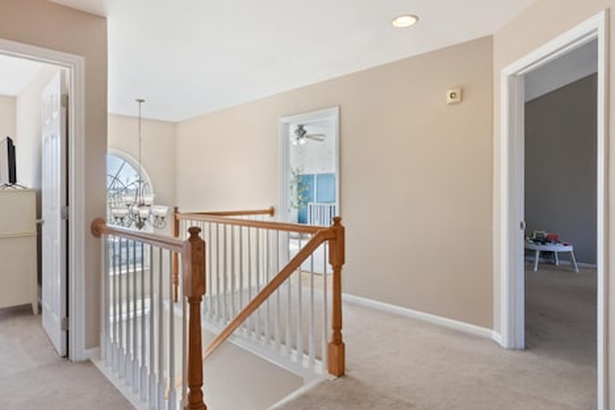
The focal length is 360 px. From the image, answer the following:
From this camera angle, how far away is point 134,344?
82.0 inches

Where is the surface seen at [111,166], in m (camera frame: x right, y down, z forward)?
(-3.41, -0.67, 5.97)

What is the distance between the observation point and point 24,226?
3.31m

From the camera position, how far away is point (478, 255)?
3109mm

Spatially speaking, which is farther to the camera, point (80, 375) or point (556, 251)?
point (556, 251)

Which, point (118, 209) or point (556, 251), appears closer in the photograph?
point (118, 209)

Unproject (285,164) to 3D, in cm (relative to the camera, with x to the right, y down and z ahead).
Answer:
(-30, -51, 458)

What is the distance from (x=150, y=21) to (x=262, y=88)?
76.3 inches

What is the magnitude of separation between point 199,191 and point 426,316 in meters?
3.94

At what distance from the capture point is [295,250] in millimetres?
5650

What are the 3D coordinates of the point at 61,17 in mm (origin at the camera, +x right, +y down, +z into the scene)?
(-1670, -1267, 2275)

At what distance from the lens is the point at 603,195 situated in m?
1.98

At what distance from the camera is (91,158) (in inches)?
95.6

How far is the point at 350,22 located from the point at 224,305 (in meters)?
2.60

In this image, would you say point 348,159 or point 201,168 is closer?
point 348,159

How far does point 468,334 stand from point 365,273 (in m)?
1.06

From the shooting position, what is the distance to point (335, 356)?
2358 millimetres

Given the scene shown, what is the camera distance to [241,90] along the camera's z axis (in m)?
4.41

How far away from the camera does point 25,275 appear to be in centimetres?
329

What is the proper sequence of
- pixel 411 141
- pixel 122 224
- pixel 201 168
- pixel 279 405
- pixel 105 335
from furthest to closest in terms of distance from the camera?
pixel 201 168 → pixel 122 224 → pixel 411 141 → pixel 105 335 → pixel 279 405

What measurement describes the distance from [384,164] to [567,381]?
2.11m

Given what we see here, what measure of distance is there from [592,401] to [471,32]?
2571 mm

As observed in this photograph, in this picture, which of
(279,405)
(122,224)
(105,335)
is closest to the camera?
(279,405)
